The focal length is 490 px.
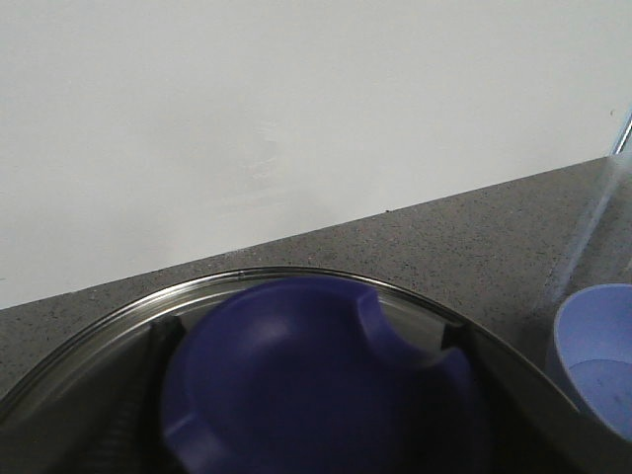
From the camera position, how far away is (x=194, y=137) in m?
0.35

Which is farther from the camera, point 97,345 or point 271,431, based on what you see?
point 97,345

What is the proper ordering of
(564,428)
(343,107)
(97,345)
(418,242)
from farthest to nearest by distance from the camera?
(418,242) > (343,107) > (97,345) > (564,428)

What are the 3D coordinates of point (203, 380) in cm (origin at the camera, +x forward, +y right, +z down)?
(9.4, -2.2, 3.1)

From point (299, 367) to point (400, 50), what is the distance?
1.119ft

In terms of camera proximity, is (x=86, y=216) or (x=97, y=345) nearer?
(x=97, y=345)

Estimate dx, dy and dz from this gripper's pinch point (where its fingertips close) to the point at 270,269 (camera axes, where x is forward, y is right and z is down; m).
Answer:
(0.074, -0.018, -0.013)

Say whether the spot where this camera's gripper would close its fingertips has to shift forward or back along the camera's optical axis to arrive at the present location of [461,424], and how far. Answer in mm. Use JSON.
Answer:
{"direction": "back", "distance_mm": 22}

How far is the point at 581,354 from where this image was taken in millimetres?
335

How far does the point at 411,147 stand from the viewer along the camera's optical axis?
0.46 metres

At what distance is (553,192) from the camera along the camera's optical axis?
22.24 inches

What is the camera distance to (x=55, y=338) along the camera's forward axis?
329 mm

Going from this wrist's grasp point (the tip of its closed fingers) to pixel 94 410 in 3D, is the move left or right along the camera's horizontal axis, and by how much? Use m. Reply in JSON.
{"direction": "left", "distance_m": 0.033}

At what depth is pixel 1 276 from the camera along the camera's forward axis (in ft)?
1.08

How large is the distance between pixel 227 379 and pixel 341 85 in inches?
12.56

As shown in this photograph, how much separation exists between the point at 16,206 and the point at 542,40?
1.530ft

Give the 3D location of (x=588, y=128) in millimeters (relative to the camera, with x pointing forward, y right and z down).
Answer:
(600, 332, -108)

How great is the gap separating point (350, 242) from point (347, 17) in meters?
0.19

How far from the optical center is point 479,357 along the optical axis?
0.10 meters

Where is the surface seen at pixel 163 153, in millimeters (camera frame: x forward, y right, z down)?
(341, -107, -45)

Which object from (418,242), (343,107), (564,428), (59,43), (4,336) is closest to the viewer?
(564,428)

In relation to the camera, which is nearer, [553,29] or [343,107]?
[343,107]

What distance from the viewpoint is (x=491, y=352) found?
98 mm

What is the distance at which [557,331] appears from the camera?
0.29 meters

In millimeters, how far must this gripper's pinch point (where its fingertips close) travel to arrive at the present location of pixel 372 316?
17

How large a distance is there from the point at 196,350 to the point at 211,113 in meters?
0.27

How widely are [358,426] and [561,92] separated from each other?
0.53 m
